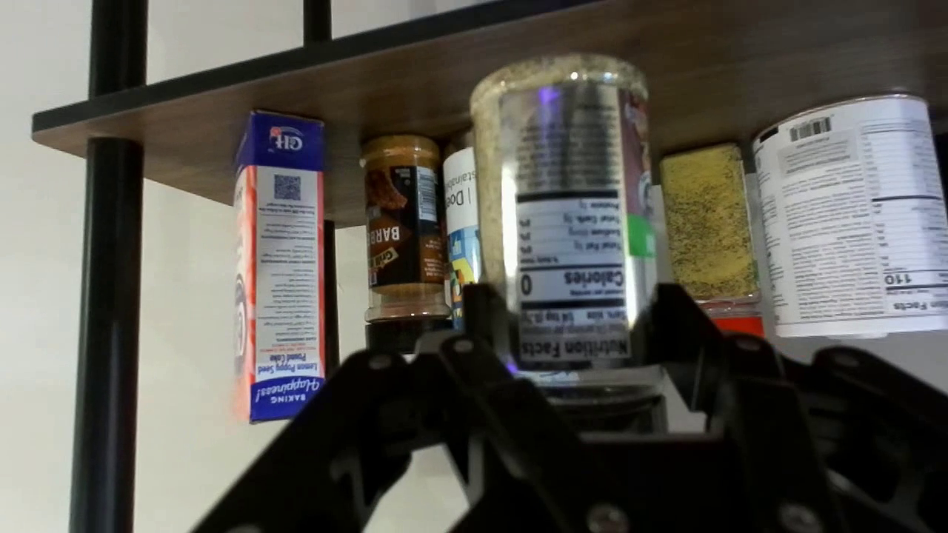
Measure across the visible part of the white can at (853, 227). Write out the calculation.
Physical size ~ 13.2 cm
Edges: (846, 101), (859, 336)
Apparent size = sqrt((859 - 846)**2 + (336 - 101)**2) = 235 px
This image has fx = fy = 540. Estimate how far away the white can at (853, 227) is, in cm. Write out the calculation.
Distance from the camera = focal length * physical size / apparent size = 540 * 13.2 / 235 = 30.3 cm
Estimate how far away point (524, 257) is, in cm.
14.7
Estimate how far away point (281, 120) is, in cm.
30.3
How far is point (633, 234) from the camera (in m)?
0.148
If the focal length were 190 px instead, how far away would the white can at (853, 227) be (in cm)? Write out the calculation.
Distance from the camera = focal length * physical size / apparent size = 190 * 13.2 / 235 = 10.7 cm
